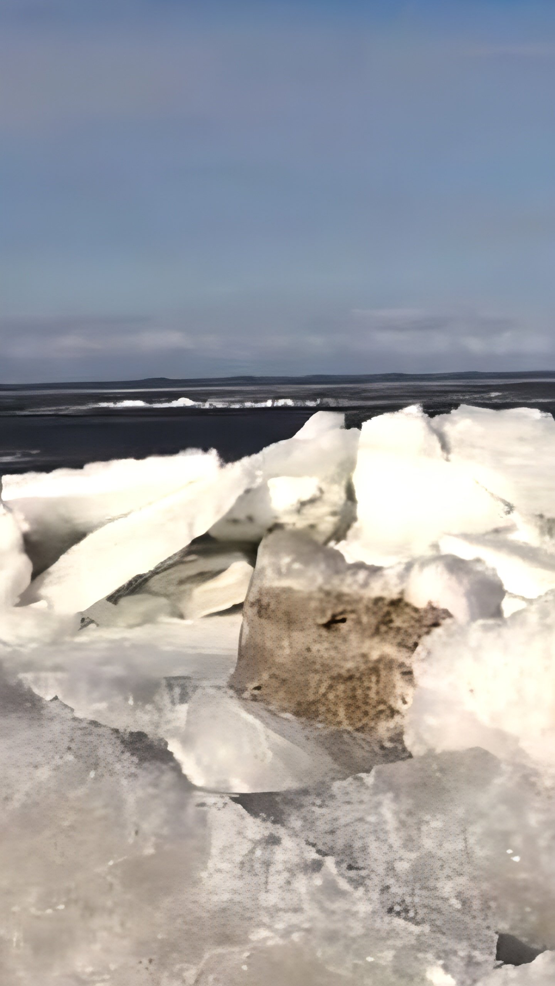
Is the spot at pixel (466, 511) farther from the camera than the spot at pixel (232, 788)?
yes
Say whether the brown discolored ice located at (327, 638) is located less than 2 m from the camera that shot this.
no
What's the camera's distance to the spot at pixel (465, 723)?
4.1 m
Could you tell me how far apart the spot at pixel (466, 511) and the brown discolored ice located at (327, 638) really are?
0.8 m
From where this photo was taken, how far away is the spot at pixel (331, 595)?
4.4 m
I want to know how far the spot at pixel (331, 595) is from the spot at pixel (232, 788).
0.7 m
